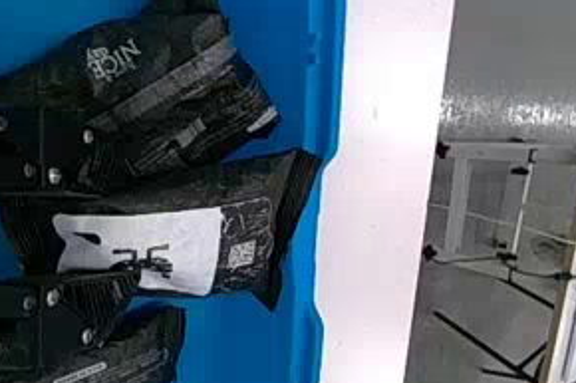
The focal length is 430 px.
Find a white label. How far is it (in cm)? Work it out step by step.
Pixel: (177, 235)
Endpoints: (64, 252), (219, 252)
Size in the image = 219 − 64 = 155 px
True size ≈ 6.1 cm
Depth = focal length × true size ÷ size in the image = 430 × 6.1 ÷ 155 = 16.9 cm
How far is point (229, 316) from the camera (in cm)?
26.7
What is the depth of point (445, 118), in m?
1.606
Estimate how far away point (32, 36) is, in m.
0.183
